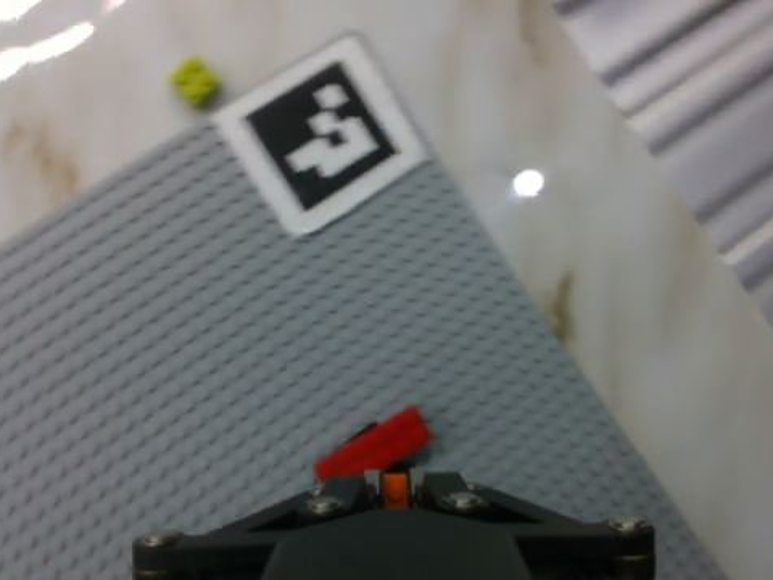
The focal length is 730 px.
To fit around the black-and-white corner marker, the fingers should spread 3 in.
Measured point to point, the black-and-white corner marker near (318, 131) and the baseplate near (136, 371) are 5 in apart.
